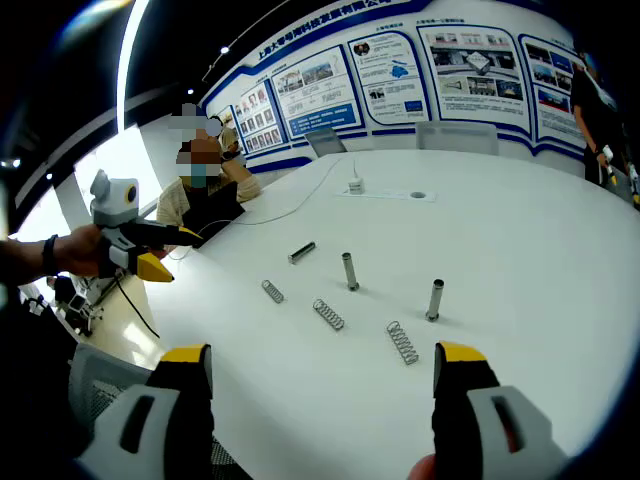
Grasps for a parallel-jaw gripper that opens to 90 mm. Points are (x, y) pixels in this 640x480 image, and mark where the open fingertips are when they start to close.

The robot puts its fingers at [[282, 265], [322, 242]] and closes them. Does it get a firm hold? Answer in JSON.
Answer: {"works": true}

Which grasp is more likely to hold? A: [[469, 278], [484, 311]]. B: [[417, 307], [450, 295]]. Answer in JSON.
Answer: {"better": "B", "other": "misses"}

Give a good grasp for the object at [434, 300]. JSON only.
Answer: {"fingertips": [[425, 299], [445, 305]]}

